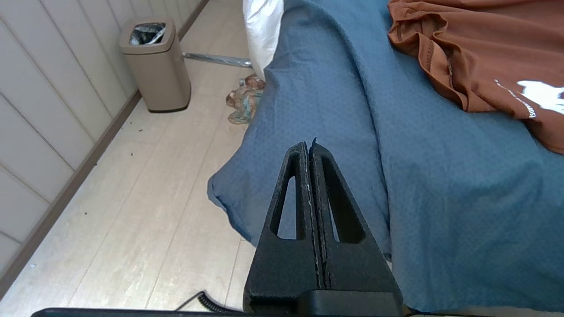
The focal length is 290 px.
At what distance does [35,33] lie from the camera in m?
0.757

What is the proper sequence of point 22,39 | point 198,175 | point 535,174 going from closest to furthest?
point 535,174 → point 22,39 → point 198,175

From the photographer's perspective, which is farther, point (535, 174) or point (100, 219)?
point (100, 219)

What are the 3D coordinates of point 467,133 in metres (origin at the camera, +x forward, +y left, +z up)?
(0.327, -0.211, 0.035)

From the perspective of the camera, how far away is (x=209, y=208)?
0.928 meters

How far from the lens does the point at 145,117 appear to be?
3.831ft

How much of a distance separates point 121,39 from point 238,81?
1.614 ft

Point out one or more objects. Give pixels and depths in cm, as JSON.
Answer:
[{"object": "shorts", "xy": [484, 48], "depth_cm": 40.9}]

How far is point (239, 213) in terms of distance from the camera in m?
0.421

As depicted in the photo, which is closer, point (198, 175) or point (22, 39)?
point (22, 39)

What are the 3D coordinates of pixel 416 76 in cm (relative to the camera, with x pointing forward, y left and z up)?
(37.4, -17.4, 11.3)

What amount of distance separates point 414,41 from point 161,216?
836mm

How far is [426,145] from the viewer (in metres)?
0.318

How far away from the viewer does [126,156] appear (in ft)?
3.439

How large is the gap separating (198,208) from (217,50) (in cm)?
90.4

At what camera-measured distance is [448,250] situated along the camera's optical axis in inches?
14.08

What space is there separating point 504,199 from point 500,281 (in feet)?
0.424

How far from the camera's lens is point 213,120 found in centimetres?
116.6
